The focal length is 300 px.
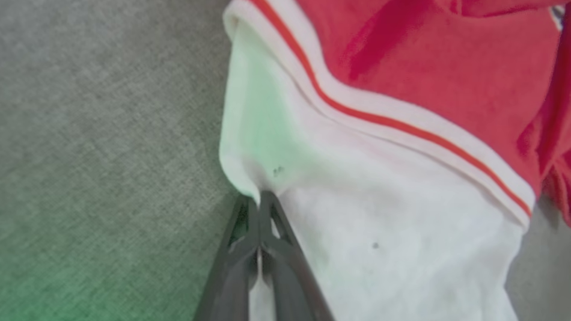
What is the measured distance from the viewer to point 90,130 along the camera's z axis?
0.072 metres

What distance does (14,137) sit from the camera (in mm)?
65

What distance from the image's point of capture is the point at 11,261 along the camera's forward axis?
6.3cm

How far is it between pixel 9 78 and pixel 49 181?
0.028 metres

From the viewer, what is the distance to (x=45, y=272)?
6.7 centimetres

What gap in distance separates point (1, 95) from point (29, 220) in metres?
0.032

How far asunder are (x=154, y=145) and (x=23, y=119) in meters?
0.032

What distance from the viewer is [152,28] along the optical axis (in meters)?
0.081

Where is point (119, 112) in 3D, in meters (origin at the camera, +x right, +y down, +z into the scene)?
(-0.045, -0.013, 0.076)

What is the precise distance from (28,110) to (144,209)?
3.8cm

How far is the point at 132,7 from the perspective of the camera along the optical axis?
0.262 ft

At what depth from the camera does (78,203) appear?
0.070m

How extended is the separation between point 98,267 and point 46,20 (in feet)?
0.218

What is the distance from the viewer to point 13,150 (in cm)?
6.5

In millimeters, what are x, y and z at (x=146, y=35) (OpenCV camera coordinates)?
(-40, -36, 80)

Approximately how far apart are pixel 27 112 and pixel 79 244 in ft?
0.117

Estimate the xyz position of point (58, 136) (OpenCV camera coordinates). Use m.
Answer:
(-0.058, -0.006, 0.069)

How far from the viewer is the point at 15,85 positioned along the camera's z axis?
66mm
